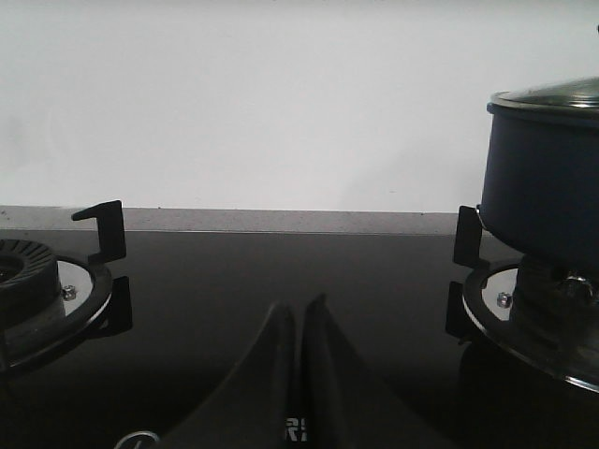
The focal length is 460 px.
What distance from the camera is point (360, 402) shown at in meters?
0.066

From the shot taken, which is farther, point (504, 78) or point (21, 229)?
point (504, 78)

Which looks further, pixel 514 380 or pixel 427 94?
pixel 427 94

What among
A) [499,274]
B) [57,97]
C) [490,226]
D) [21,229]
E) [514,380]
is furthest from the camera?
[57,97]

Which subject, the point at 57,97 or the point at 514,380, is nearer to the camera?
the point at 514,380

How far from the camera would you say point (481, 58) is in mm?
530

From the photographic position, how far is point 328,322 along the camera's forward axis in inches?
3.75

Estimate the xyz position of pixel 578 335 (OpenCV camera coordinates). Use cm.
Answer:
(16.0, 7.6, 26.6)

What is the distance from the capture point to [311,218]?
1.775ft

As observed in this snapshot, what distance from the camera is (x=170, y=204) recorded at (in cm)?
56.9

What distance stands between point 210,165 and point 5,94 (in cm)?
24.1

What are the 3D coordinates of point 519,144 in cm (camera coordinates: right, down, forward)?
(12.8, -3.5, 27.0)

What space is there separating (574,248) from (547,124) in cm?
6.9

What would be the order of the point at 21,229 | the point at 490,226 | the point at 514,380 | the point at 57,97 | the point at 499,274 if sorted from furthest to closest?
the point at 57,97
the point at 21,229
the point at 499,274
the point at 490,226
the point at 514,380

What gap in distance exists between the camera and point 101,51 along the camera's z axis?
1.683 feet

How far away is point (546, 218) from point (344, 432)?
0.243 metres

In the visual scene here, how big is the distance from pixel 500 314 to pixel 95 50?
48.0 cm

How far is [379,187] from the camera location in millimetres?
571

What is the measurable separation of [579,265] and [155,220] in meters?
0.417

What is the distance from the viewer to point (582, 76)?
537 millimetres

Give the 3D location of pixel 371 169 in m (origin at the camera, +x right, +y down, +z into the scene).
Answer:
(0.087, -0.042, 0.564)

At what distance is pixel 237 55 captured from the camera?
0.521 meters

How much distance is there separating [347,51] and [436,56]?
10.2 centimetres
